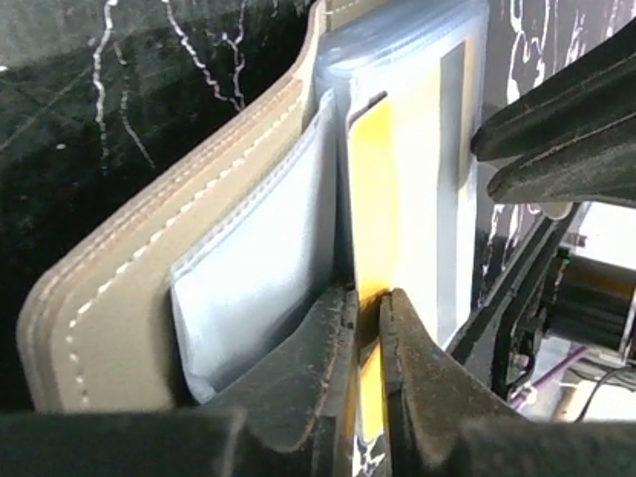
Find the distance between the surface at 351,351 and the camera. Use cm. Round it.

It's roughly 11 centimetres from the lens.

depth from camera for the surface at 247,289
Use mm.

I'd estimate 107 millimetres.

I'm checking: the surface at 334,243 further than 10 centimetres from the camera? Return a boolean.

true

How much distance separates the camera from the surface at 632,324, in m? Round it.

The surface at 632,324 sits about 0.43 metres away.

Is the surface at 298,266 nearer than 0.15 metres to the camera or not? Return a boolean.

true

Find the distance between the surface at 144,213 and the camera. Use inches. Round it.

Around 3 inches.

